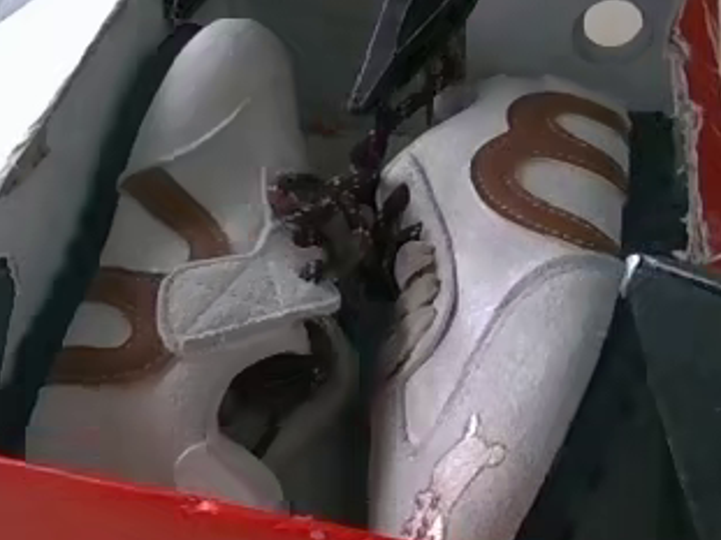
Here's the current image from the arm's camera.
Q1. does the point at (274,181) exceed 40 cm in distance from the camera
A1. no

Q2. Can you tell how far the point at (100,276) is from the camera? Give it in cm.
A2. Roughly 21.9 cm.

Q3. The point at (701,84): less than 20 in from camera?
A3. yes

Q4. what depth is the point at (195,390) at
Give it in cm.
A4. The depth is 19.5 cm.

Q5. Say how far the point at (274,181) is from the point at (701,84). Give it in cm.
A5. Somewhere around 10.3 cm.

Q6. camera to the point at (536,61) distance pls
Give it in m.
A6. Its depth is about 0.269 m.

